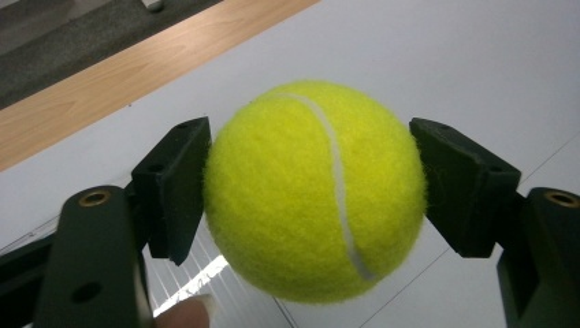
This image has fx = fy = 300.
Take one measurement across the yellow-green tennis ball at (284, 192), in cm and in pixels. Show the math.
Physical size ≈ 6.8 cm
Edge pixels: (204, 192), (424, 192)
Size in pixels = 424 − 204 = 220 px
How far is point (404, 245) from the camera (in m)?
0.086
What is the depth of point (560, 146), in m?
0.286
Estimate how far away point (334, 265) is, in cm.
7.9
